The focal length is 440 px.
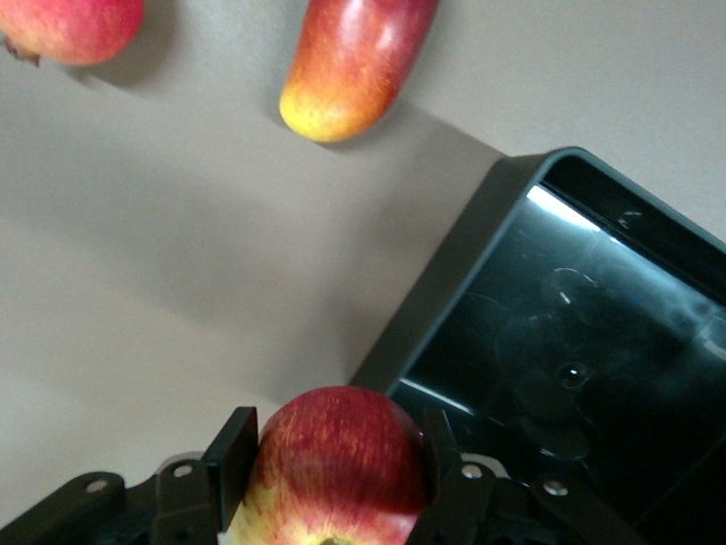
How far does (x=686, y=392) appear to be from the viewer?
0.355 m

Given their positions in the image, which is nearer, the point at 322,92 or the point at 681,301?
the point at 322,92

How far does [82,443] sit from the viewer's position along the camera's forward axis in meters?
0.376

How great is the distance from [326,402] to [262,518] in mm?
37

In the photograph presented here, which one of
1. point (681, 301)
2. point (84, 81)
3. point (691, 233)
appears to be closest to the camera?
point (691, 233)

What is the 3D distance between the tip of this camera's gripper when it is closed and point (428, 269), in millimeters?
172

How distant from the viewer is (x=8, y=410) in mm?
366

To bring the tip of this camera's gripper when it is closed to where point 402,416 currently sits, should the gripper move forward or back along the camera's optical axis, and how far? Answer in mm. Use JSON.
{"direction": "back", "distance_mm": 20}

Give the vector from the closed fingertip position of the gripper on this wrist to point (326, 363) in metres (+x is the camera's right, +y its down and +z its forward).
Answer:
(-0.022, 0.006, 0.186)

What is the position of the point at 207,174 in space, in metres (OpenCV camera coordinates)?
(-0.110, -0.071, 0.302)

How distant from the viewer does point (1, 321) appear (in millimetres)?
340

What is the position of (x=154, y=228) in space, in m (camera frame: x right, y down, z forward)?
(-0.152, -0.035, 0.315)

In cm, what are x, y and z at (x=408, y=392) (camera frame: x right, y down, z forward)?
(3.4, 9.3, 35.6)

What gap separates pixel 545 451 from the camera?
37.4 centimetres

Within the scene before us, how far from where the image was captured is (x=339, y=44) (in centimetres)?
22.5

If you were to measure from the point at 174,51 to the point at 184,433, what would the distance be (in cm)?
29.3

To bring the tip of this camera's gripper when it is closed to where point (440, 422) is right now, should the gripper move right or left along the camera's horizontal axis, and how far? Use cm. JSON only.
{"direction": "right", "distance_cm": 3.5}

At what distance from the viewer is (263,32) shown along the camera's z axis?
10.76 inches

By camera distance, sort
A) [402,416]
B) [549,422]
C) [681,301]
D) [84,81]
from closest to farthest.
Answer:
[402,416] → [84,81] → [681,301] → [549,422]

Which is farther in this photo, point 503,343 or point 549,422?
point 549,422

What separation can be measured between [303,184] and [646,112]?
0.233 m

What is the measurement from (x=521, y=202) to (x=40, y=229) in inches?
12.91

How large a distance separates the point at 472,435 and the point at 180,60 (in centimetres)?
35.4

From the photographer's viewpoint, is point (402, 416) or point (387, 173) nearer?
point (402, 416)

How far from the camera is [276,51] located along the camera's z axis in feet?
0.908

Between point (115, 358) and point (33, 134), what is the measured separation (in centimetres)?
17.2

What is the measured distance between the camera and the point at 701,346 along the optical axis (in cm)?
34.2
